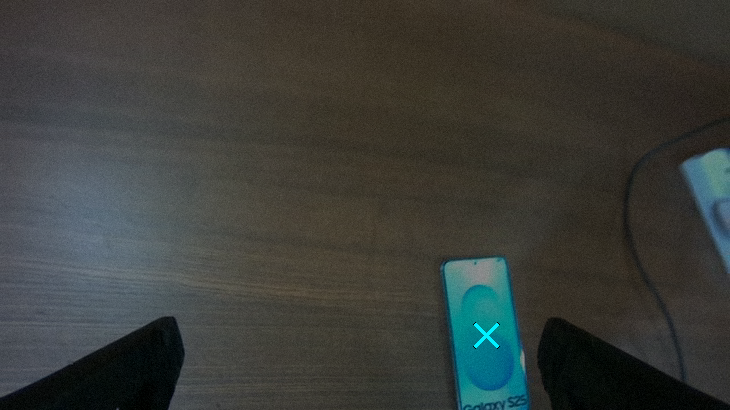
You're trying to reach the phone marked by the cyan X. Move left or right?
Right.
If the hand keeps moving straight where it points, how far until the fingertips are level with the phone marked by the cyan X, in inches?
7.2in.
